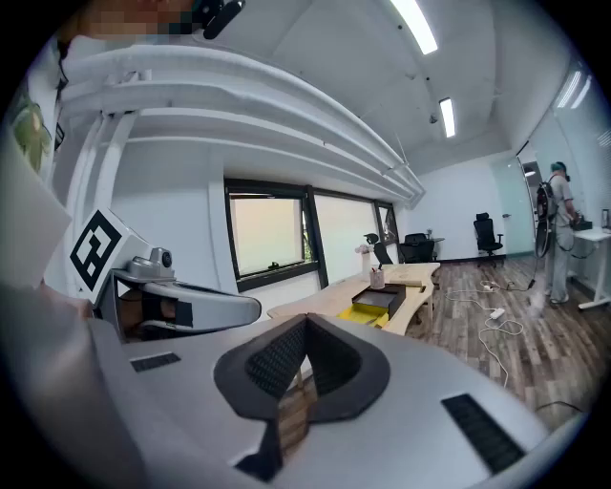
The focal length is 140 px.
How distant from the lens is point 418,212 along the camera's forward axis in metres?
3.40

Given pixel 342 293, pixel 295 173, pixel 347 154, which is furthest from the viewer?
pixel 347 154

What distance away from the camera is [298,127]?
92.3 cm

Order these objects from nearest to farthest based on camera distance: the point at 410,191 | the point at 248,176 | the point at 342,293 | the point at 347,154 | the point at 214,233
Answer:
the point at 214,233
the point at 342,293
the point at 248,176
the point at 347,154
the point at 410,191

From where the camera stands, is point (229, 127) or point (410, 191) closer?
point (229, 127)

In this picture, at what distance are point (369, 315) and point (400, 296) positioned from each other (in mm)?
193

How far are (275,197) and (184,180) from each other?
2.691 feet

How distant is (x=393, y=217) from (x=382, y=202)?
27.44 inches

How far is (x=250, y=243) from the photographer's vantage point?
1343 mm

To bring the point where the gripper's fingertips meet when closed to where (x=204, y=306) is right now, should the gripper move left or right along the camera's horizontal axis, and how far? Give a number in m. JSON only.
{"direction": "left", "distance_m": 0.072}

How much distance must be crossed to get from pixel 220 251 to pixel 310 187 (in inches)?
47.75

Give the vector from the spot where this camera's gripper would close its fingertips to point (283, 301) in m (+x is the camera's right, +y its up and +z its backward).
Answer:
(-0.232, -0.526, -1.259)

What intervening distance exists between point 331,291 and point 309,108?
136.7 cm

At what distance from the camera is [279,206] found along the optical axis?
152.9 centimetres

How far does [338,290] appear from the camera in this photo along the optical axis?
108.2cm

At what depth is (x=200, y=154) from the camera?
28.96 inches

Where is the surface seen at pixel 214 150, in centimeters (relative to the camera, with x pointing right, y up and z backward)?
(-64.1, 64.2, -79.5)

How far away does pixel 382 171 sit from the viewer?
73.46 inches

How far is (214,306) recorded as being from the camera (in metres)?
0.10

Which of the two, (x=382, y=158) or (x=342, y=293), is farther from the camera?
(x=382, y=158)

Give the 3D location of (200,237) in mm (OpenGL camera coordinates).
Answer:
(-617, 34, -729)

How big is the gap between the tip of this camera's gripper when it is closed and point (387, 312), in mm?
617

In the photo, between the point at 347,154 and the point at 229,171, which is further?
the point at 347,154

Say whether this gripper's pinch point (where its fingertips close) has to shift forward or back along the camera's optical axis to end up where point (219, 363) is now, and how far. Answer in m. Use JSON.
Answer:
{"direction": "back", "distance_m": 0.064}

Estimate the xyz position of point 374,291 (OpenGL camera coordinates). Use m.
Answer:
(0.385, -0.277, -0.756)

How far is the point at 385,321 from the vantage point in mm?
531

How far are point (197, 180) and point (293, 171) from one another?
80.7cm
